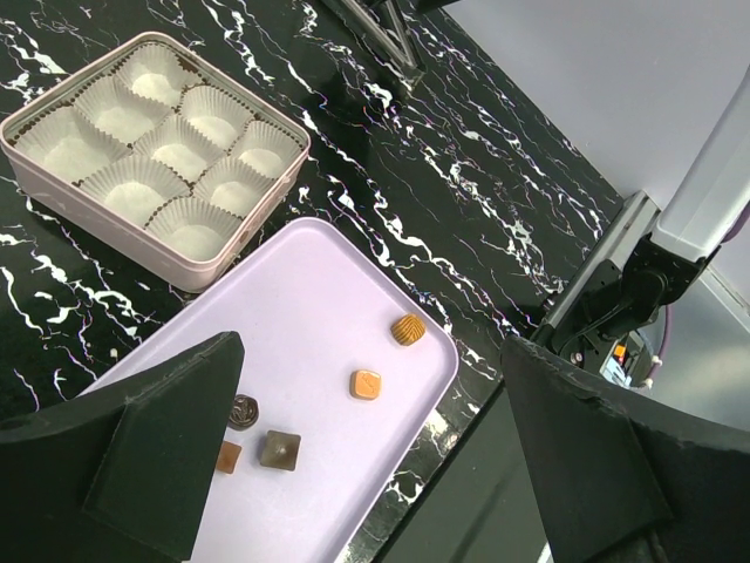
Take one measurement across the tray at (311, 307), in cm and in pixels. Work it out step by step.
True span ≈ 22.3 cm
Edge pixels: (198, 299), (369, 509)
Span in the image = √((369 - 198)² + (509 - 299)²) = 271 px
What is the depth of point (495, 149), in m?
0.646
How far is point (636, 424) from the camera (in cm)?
7.6
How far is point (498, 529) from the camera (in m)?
0.415
